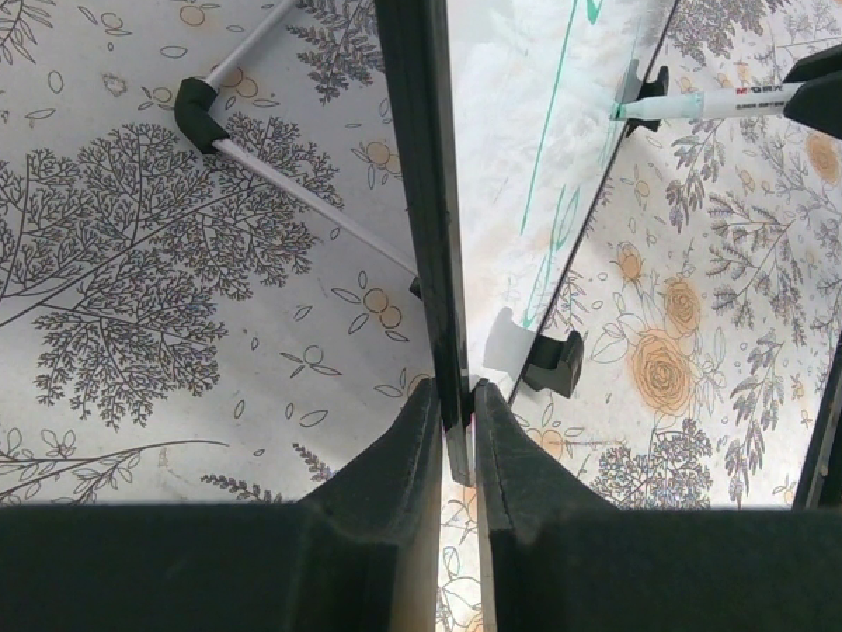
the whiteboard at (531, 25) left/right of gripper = right
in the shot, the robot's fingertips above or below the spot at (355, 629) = above
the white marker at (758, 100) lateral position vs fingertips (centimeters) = right 10.0
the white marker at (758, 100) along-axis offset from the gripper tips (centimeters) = 10.6
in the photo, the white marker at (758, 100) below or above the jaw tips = above
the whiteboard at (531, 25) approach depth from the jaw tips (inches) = 0.5
